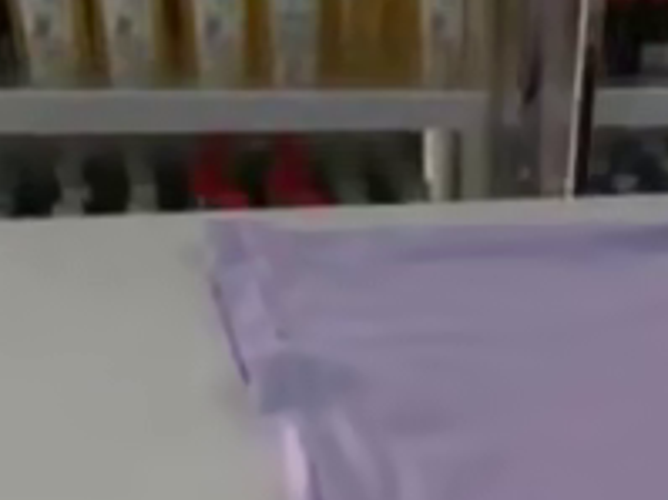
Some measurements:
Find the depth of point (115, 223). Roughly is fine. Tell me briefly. 59cm, roughly.
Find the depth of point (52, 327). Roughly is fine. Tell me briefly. 49cm, roughly.
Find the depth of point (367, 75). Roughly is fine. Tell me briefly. 116cm, roughly.
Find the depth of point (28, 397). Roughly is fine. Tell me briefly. 44cm, roughly.
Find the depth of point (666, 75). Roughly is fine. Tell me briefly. 121cm, roughly.
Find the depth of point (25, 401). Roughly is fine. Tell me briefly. 44cm, roughly.
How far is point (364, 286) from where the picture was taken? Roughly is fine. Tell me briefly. Roughly 53cm from the viewpoint.
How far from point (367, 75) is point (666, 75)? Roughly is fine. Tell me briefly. Best guess: 33cm.
